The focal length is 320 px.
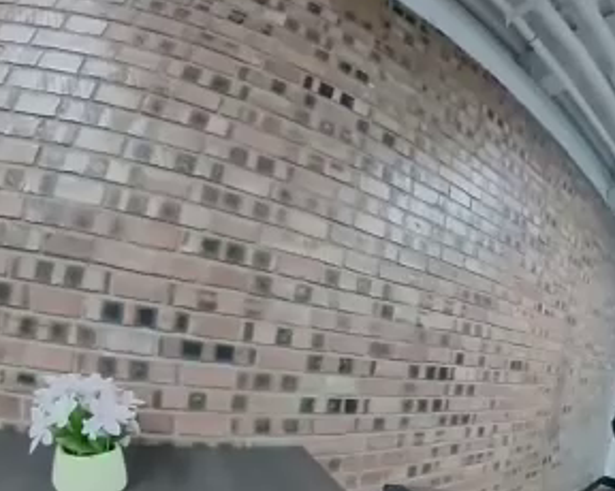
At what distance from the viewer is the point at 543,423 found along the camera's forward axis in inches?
47.00

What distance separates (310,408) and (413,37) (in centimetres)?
133.5

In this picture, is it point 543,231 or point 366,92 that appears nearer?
point 366,92

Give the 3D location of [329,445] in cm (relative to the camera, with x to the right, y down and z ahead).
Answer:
(4.2, 55.0, 78.7)

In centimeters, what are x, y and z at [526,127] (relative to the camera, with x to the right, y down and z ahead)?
(104.1, -65.2, 138.3)

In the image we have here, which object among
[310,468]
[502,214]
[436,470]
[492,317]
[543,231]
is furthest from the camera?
[543,231]

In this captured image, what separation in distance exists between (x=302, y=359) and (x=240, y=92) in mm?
705

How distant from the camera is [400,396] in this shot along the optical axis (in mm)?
894

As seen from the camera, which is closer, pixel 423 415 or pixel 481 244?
pixel 423 415

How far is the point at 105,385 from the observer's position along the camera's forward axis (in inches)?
17.98

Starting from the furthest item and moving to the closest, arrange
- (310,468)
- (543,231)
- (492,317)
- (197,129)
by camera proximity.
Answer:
(543,231) → (492,317) → (197,129) → (310,468)

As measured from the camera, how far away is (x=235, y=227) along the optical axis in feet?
2.611

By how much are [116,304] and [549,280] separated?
173.4 cm

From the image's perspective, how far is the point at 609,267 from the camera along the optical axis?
1725 mm

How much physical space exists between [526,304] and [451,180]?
682mm

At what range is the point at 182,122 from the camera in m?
0.785

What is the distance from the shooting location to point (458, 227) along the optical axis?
1084 mm

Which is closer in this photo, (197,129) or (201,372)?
(201,372)

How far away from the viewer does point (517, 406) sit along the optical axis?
1117mm

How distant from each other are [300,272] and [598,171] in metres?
2.363

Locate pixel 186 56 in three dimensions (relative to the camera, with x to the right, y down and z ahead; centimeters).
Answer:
(-31.6, -48.3, 80.8)

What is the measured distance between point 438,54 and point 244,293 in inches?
45.82

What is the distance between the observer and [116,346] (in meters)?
0.658
